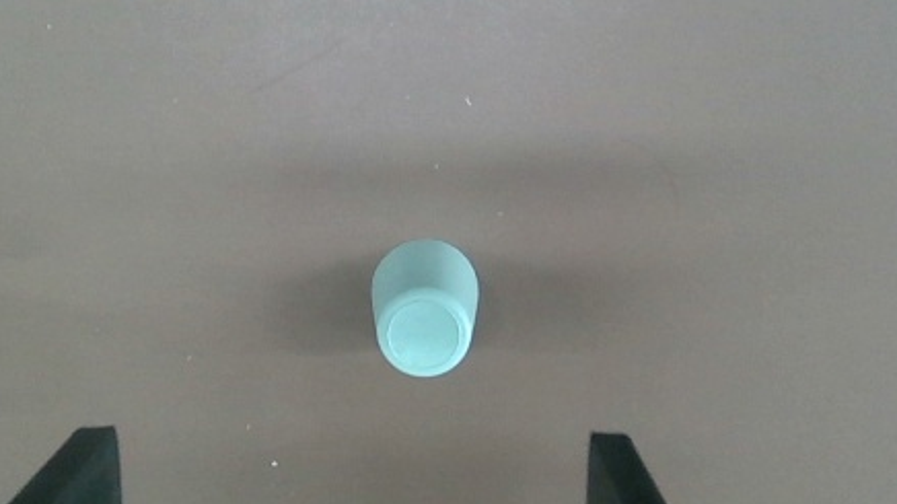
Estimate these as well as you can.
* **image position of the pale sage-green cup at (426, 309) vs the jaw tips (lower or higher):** higher
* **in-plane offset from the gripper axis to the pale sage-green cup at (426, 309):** right: 0.8 in, then down: 2.4 in
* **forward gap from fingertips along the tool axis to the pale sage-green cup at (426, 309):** 11.7 in
